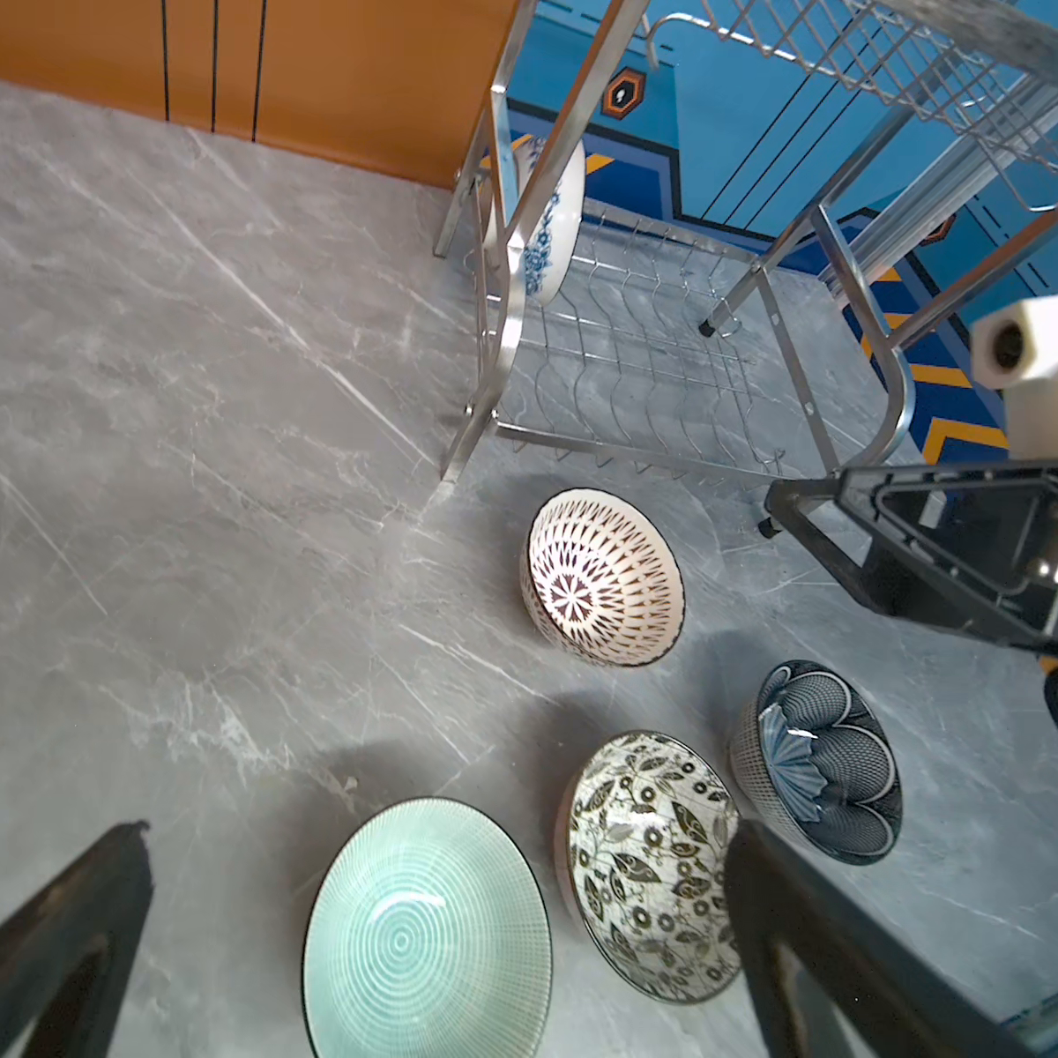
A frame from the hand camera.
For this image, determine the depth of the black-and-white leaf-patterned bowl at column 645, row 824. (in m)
approx. 0.355 m
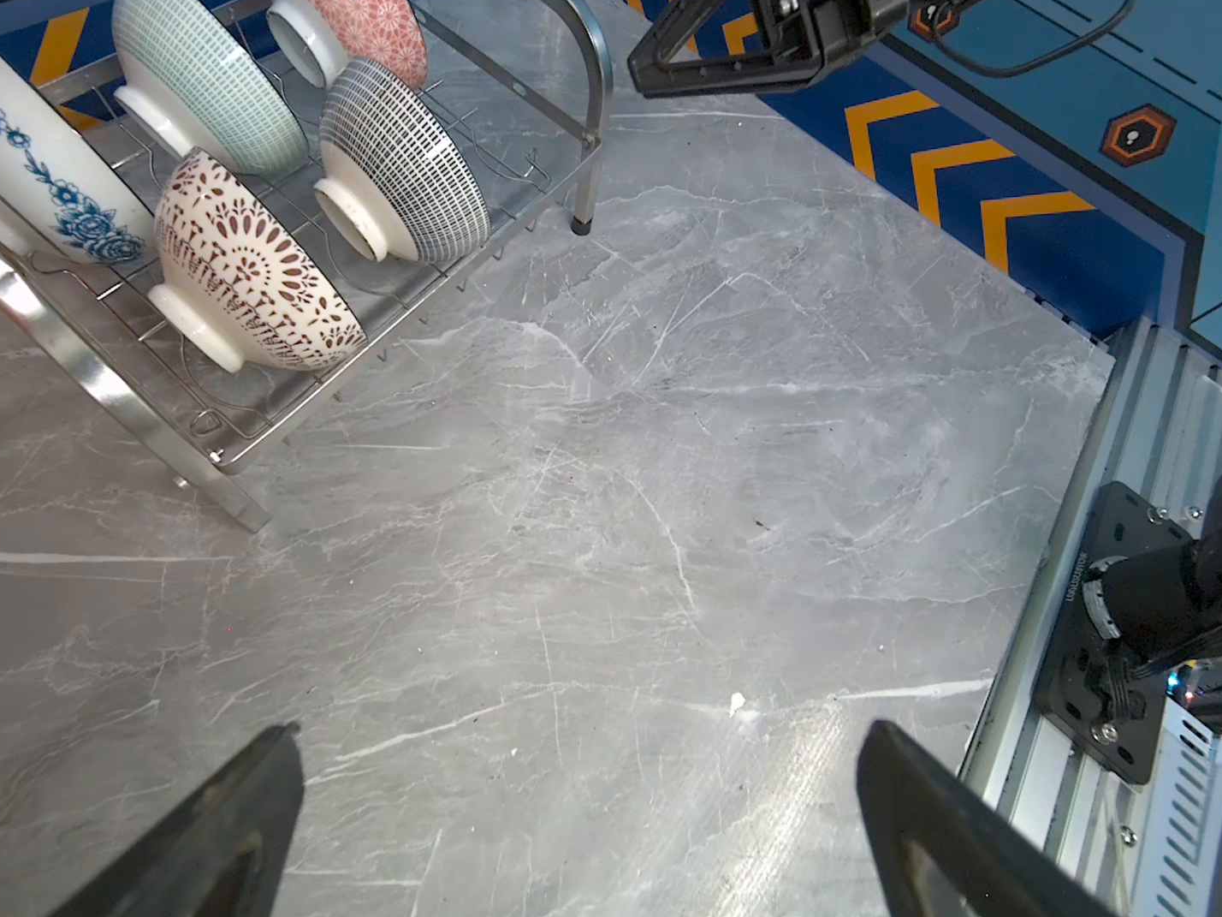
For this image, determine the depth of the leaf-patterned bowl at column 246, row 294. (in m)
approx. 0.256 m
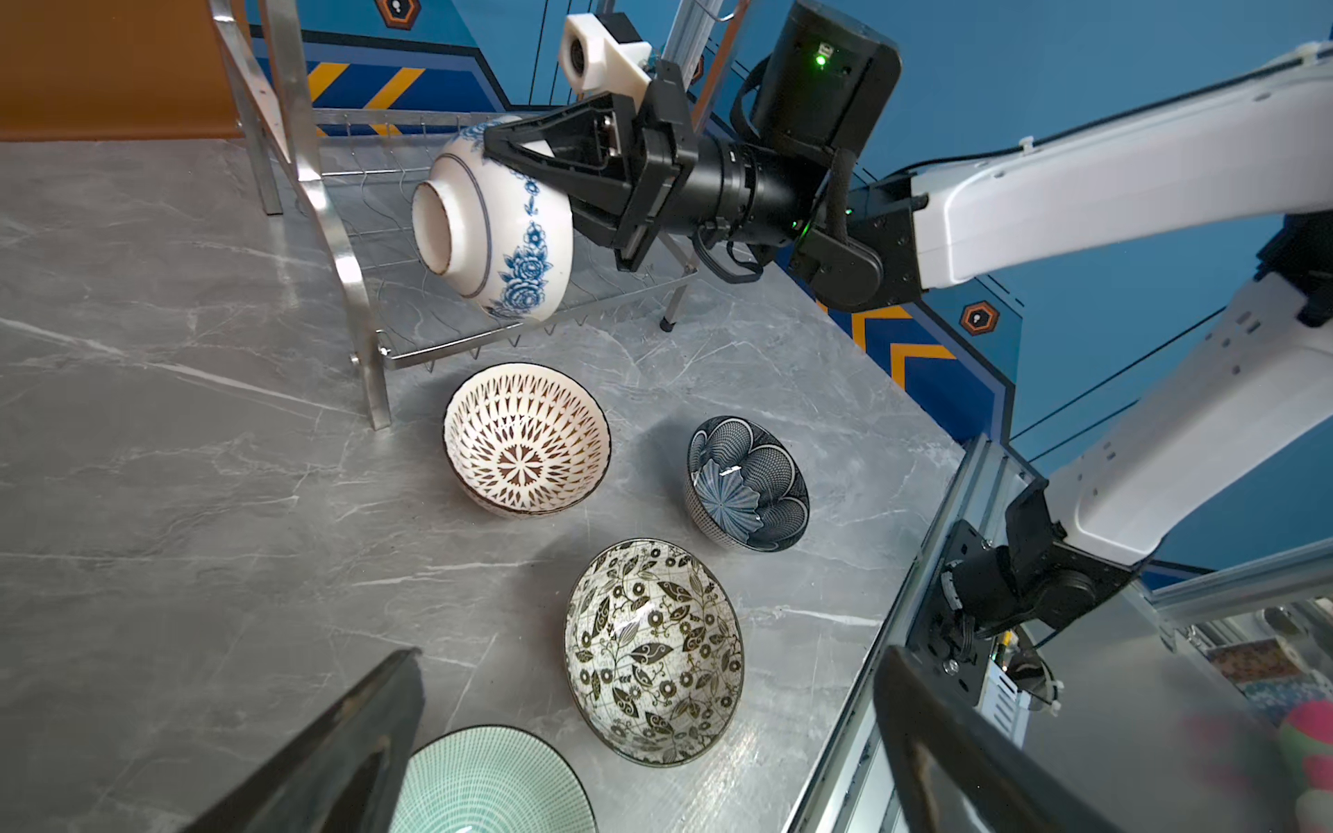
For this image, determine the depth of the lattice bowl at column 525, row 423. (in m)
approx. 0.368 m
